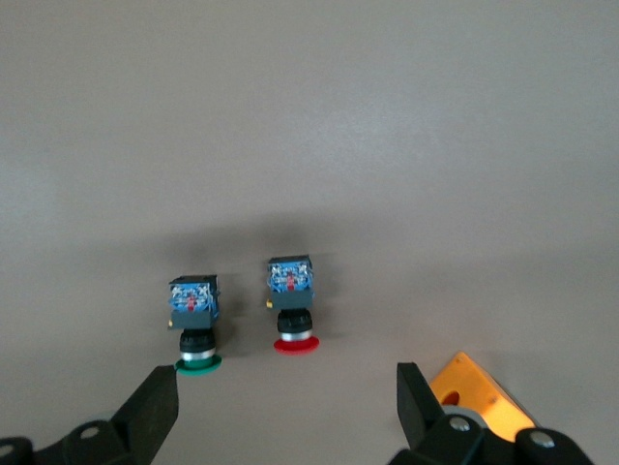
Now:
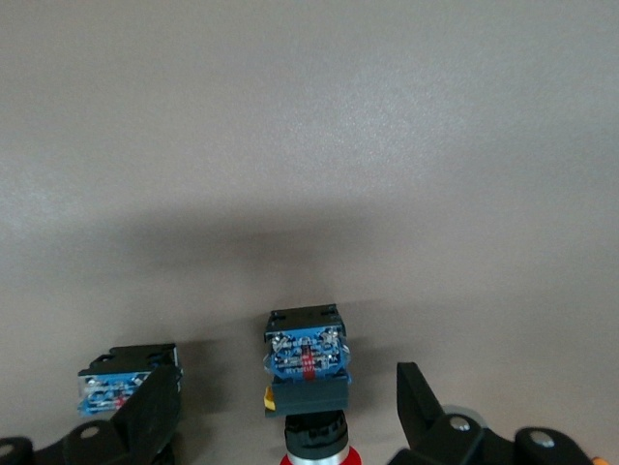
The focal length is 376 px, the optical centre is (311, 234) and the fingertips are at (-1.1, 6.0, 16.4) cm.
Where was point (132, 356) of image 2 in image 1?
[194, 277]
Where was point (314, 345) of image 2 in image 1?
[294, 271]
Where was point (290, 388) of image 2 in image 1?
[281, 295]
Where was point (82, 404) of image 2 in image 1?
[170, 300]
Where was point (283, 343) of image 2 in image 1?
[277, 270]
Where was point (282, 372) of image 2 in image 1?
[277, 286]
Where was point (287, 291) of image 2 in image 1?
[281, 247]
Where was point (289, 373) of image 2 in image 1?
[280, 286]
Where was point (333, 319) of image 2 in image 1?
[305, 259]
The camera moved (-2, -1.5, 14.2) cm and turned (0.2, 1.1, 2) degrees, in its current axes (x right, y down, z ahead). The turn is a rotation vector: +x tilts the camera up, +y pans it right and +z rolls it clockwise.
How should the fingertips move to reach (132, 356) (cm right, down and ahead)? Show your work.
In image 1: (194, 277)
Lens distortion: small
Without the rotation = (194, 277) rotated by (-0.2, -1.1, -2) degrees = (188, 283)
Shift in y = 283 - 356 = -73 px
Pixels from centre = 283 - 234 = 49 px
Depth = (focal length * move down - pixels from centre * move ahead) / shift = (376 * (-1.5) - 49 * 14.2) / (-73) = (-564 - 695.8) / (-73) = -1259.8 / (-73) = 17.3 cm
Right of the camera: about -8.4 cm
Down from the camera: about 5.7 cm
Offset = (right, down, depth) - fingertips = (-8.4, 5.7, 17.3) - (-1.1, 6.0, 16.4) = (-7.3, -0.3, 0.9) cm
Between the fingers? no
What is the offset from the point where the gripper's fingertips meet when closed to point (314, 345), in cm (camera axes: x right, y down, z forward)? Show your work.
In image 1: (294, 271)
Lens distortion: small
Without the rotation = (294, 271) rotated by (-0.2, -1.1, -2) degrees = (288, 273)
Shift in y = 273 - 345 = -72 px
Pixels from centre = 273 - 234 = 39 px
Depth = (focal length * move down - pixels from centre * move ahead) / shift = (376 * (-1.5) - 39 * 14.2) / (-72) = (-564 - 553.8) / (-72) = -1117.8 / (-72) = 15.5 cm
Right of the camera = (x - centre x) * depth / focal length = (314 - 311) * 15.5 / 376 = 0.1 cm
Down from the camera = (y - centre y) * depth / focal length = (345 - 234) * 15.5 / 376 = 4.6 cm
Offset = (right, down, depth) - fingertips = (0.1, 4.6, 15.5) - (-1.1, 6.0, 16.4) = (1.2, -1.4, -0.9) cm
Between the fingers? maybe
